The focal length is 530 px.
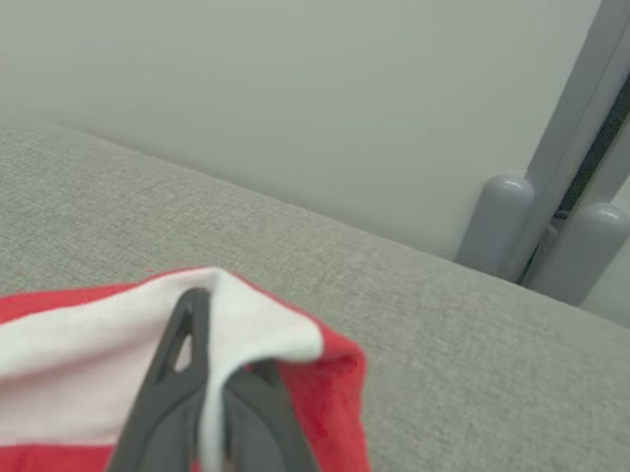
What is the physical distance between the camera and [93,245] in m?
0.197

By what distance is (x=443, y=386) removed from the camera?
0.172m

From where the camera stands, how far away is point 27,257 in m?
0.192

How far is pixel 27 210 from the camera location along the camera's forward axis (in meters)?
0.208

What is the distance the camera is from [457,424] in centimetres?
16.4

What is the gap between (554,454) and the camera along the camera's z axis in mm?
160

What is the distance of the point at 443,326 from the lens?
0.185 meters
